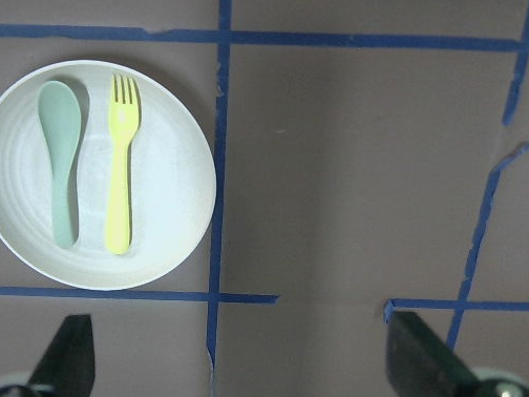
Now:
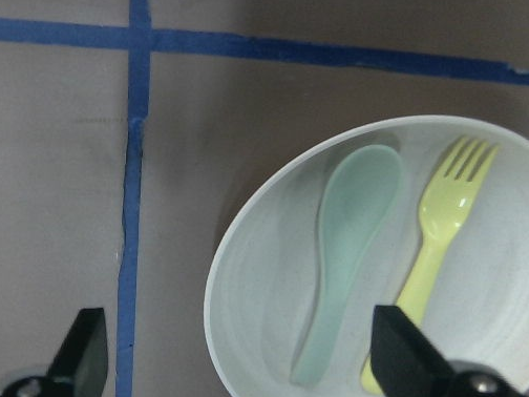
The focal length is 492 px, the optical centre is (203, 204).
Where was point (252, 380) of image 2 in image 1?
[29, 243]
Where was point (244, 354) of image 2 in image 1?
[21, 225]
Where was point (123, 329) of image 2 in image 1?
out of view
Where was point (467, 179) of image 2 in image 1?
[129, 102]
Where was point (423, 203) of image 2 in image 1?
[108, 119]
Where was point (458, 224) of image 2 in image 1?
[132, 132]
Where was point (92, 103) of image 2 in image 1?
out of view
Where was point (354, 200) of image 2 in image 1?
[71, 120]
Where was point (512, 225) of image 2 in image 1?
[178, 132]
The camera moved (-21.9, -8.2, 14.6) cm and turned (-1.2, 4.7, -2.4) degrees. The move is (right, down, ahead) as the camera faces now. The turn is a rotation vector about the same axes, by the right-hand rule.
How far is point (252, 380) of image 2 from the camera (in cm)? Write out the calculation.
In image 1: (29, 243)
Lens distortion: small
Without the rotation = (29, 243) rotated by (1.2, -4.7, 2.4) degrees = (-19, 225)
Parallax in x = -19 - 252 = -271 px
Pixels from centre = -19 - 203 = -222 px
Depth = (focal length · move right - pixels from centre · move ahead) / parallax = (492 · (-21.9) - (-222) · 14.6) / (-271) = (-10774.8 - (-3241.2)) / (-271) = -7533.6 / (-271) = 27.8 cm
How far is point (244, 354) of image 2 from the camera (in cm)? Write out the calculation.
In image 1: (21, 225)
Lens distortion: small
Without the rotation = (21, 225) rotated by (1.2, -4.7, 2.4) degrees = (-27, 206)
Parallax in x = -27 - 244 = -271 px
Pixels from centre = -27 - 203 = -230 px
Depth = (focal length · move right - pixels from centre · move ahead) / parallax = (492 · (-21.9) - (-230) · 14.6) / (-271) = (-10774.8 - (-3358)) / (-271) = -7416.8 / (-271) = 27.4 cm
